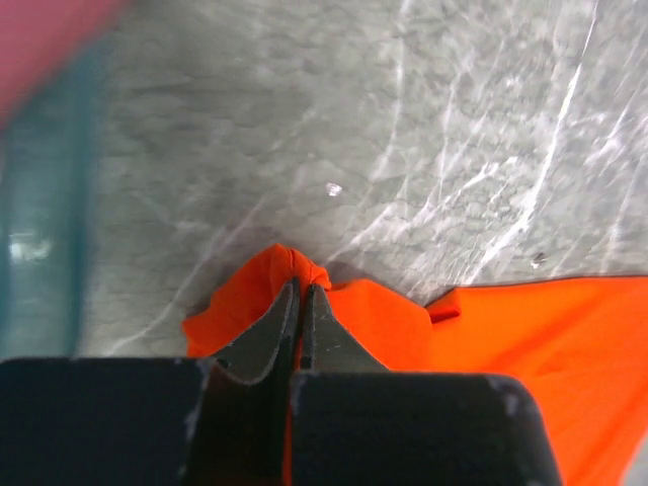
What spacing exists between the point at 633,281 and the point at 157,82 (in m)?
0.398

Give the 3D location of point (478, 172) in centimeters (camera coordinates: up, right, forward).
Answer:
(4.2, 9.0, 22.7)

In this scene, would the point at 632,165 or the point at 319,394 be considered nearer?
the point at 319,394

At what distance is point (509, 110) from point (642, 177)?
6.55 inches

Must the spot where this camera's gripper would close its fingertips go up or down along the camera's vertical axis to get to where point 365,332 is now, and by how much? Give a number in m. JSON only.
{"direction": "down", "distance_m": 0.028}

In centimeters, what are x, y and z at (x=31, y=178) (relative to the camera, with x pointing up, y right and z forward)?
(2.3, -10.1, 13.7)

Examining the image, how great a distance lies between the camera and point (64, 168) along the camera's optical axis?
0.459 feet

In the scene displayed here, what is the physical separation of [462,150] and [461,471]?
0.210 m

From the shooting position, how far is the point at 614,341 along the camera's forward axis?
36.7 centimetres

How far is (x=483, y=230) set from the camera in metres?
0.245

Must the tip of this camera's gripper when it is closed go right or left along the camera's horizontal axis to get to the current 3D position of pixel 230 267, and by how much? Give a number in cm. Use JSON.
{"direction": "left", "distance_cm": 3.6}

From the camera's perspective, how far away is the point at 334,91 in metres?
0.174

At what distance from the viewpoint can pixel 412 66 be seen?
7.32 inches

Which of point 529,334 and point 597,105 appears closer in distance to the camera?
point 597,105

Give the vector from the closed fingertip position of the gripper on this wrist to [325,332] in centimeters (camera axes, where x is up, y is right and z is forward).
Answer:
(-0.3, 0.7, -5.3)

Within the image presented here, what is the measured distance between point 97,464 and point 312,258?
0.557ft

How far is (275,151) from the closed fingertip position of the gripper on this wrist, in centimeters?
6.4

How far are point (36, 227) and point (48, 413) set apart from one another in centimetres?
14.0

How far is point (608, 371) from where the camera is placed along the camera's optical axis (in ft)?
1.267

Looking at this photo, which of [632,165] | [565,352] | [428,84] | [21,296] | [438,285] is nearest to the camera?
[21,296]

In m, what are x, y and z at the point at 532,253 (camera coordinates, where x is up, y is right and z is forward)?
(-0.006, 0.146, 0.275)

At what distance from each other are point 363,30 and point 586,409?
432mm

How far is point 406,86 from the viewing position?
18.8cm

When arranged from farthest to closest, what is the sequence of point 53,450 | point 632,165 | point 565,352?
point 565,352 → point 632,165 → point 53,450

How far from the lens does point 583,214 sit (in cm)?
28.6

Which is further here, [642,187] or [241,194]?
[642,187]

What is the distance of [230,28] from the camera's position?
14.7 centimetres
